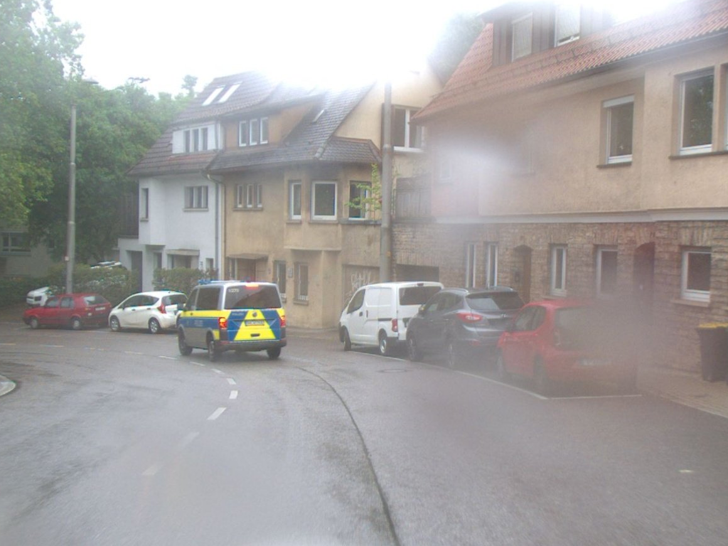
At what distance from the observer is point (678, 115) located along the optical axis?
18.8 m

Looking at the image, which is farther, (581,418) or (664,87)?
(664,87)

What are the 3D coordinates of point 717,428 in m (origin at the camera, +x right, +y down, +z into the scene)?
(4.12, 1.72, 11.67)

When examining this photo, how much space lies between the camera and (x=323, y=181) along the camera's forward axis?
36.7 metres

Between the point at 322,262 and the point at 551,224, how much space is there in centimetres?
1338

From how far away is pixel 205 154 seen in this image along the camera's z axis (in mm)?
43994

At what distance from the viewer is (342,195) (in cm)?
3648

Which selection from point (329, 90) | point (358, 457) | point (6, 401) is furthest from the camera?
point (329, 90)

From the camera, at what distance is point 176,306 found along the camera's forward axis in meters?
38.9

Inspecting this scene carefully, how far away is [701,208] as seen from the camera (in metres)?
18.1

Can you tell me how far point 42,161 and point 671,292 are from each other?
3838 centimetres

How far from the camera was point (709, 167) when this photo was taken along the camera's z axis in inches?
699

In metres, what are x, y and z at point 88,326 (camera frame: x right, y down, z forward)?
(-11.47, 2.15, 42.54)

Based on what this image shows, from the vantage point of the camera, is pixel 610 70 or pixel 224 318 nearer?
pixel 610 70

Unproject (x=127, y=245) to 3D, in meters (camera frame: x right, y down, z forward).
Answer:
(-12.21, -1.33, 52.69)

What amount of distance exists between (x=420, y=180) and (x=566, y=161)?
9752 mm

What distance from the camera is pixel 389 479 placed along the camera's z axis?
8743 millimetres

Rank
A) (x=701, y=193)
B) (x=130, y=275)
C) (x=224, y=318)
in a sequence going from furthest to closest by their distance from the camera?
(x=130, y=275) → (x=224, y=318) → (x=701, y=193)

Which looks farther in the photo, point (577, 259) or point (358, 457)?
point (577, 259)

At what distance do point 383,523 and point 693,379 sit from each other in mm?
11324

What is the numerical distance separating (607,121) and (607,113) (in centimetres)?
15

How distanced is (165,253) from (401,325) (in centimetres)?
2497

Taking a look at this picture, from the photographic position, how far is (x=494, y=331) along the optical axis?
68.6ft
